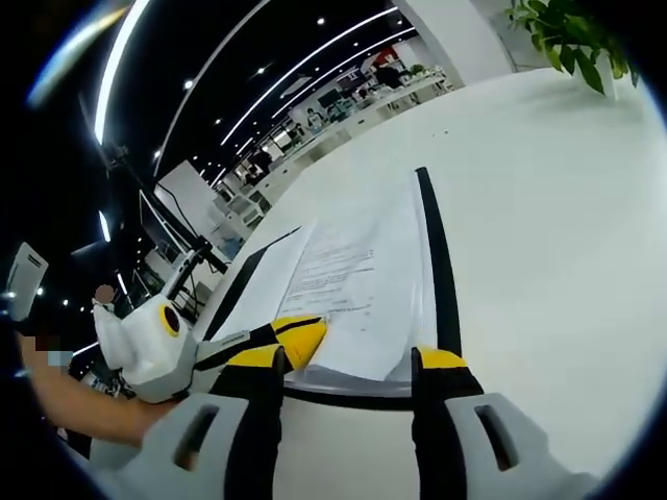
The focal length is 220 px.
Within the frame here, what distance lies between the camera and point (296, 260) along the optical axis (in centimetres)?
33.4

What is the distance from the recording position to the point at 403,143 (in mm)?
466

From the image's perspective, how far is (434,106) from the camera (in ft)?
1.970

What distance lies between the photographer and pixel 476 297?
13.2 cm

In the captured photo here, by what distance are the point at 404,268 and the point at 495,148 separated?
23.7cm

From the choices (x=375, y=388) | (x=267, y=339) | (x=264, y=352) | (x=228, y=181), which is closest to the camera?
(x=264, y=352)

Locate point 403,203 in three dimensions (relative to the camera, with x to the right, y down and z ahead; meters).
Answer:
(0.077, -0.064, 0.263)

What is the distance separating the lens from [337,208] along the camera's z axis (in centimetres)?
37.7

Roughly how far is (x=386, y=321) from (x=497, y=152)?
0.886 ft

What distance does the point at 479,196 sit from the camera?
195 millimetres

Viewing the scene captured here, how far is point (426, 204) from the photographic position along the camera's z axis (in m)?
0.241

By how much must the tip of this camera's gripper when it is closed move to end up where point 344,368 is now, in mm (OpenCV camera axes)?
(-2, 20, 19)

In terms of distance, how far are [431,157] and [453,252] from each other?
228 mm

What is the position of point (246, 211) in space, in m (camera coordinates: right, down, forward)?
(-1.443, -0.645, 3.062)

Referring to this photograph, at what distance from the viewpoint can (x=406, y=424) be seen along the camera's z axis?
10.0 cm

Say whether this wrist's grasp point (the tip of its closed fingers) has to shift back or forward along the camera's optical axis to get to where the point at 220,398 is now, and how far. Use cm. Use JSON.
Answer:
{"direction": "back", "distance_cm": 7.0}

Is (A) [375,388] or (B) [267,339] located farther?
(B) [267,339]

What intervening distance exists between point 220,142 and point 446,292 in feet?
19.602

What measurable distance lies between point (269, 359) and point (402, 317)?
9.8 cm

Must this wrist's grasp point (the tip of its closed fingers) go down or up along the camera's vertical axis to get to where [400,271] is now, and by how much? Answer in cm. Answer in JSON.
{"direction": "up", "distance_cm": 4.8}

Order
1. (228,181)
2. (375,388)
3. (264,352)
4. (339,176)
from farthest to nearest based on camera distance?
1. (228,181)
2. (339,176)
3. (375,388)
4. (264,352)

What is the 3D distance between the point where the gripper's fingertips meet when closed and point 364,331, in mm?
37

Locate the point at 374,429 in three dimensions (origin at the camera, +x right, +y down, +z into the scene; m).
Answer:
(0.021, 0.114, 0.109)

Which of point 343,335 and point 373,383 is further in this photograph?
point 343,335

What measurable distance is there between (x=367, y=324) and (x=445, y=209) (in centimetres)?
14.7

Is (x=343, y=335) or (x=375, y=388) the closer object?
(x=375, y=388)

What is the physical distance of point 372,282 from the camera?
0.196 meters
